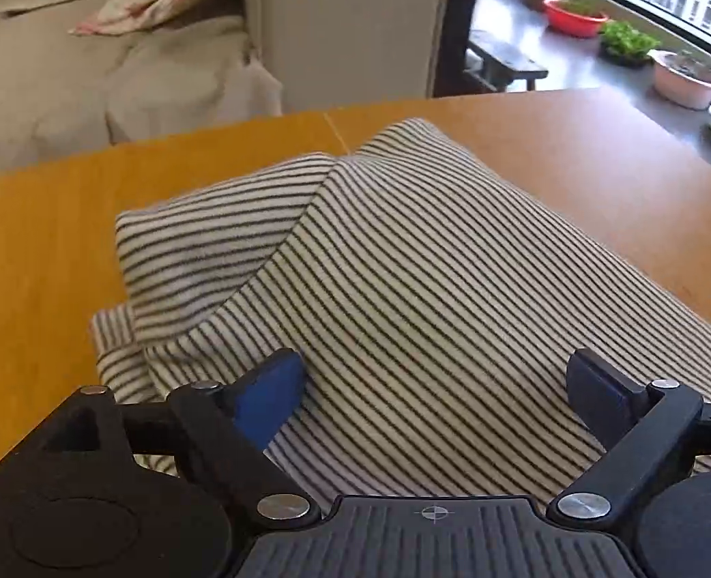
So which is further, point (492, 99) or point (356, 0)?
Point (356, 0).
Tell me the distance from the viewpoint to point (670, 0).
1877 millimetres.
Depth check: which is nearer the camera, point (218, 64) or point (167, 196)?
Point (167, 196).
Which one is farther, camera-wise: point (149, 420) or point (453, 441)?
Point (453, 441).
